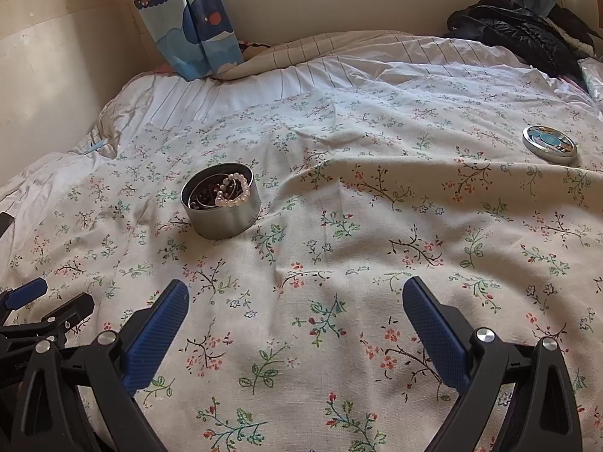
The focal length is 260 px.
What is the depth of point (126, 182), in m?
0.518
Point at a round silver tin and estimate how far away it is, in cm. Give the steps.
Pixel: (221, 213)
Edge pixels: (187, 214), (257, 188)
Span in the image = √((257 − 187)² + (214 − 188)²) = 75 px
Physical span ≈ 9.2 cm
Distance from the camera = focal length × physical span / span in the image = 260 × 9.2 / 75 = 31.9 cm
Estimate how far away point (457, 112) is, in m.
0.356
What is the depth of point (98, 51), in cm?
75.8
